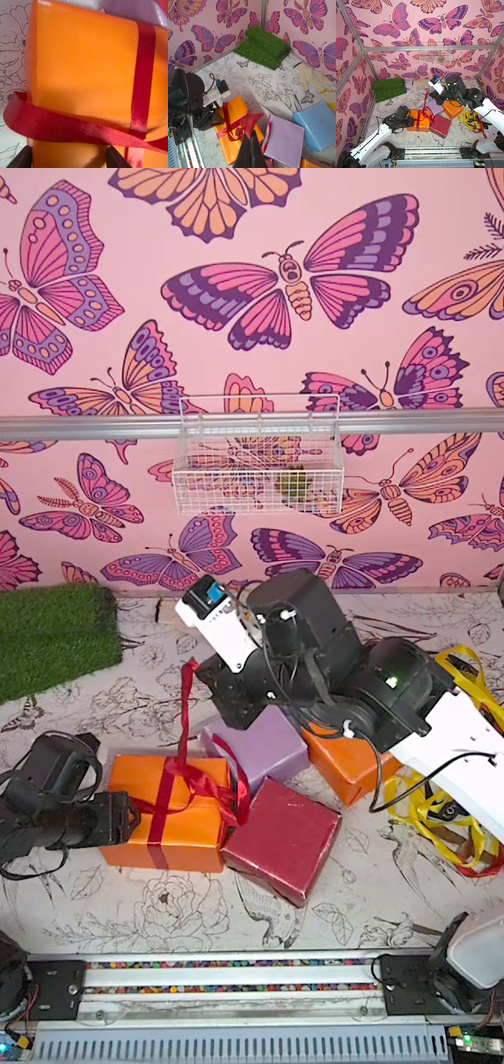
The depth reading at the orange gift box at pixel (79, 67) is 3 inches.
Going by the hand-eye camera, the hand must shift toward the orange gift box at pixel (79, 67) up.
